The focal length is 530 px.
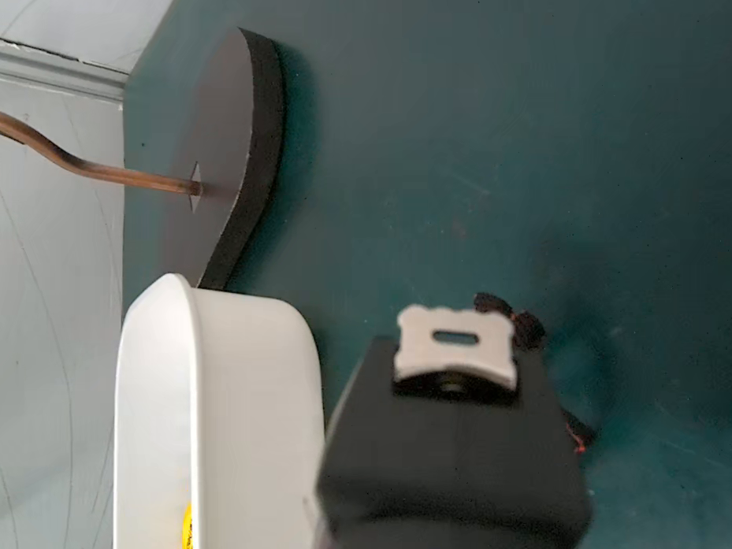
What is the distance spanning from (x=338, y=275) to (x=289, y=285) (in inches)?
1.93

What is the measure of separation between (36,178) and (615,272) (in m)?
0.716

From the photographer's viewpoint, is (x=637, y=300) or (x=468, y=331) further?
(x=637, y=300)

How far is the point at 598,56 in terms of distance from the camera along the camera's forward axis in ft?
0.497

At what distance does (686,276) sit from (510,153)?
0.227 ft

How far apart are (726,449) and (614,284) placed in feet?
0.149

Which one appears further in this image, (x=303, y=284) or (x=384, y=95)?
(x=303, y=284)

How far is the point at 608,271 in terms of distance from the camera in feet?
0.467

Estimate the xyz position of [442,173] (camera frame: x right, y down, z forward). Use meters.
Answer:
(0.030, -0.035, 0.202)

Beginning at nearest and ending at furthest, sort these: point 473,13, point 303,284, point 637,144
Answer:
point 637,144, point 473,13, point 303,284

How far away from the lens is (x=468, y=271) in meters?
0.186

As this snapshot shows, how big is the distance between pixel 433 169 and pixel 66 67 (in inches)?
25.15

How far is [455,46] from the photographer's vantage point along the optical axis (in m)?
0.202

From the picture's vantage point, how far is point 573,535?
0.061m

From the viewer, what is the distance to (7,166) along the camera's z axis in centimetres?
65.7

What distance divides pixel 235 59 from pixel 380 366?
0.294 m

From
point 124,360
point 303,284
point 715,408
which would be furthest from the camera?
point 124,360

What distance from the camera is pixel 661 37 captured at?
0.449ft

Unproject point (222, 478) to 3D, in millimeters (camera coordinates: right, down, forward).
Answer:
(-55, 75, 207)

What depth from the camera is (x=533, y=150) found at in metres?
0.167

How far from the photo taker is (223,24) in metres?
0.425

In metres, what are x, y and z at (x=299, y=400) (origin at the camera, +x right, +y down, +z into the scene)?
(-0.029, 0.053, 0.239)

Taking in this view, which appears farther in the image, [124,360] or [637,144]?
[124,360]
